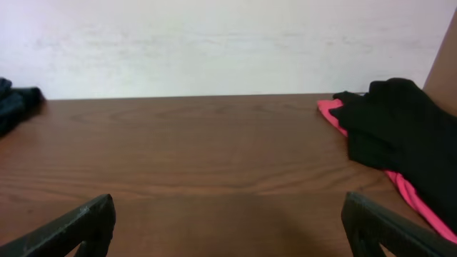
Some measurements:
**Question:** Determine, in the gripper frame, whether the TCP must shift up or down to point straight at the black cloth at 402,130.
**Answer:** Go down.

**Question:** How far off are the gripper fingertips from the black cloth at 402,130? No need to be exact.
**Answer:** 416 millimetres in a straight line.

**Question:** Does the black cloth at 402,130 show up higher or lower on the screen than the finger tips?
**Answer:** The black cloth at 402,130 is higher in the frame.

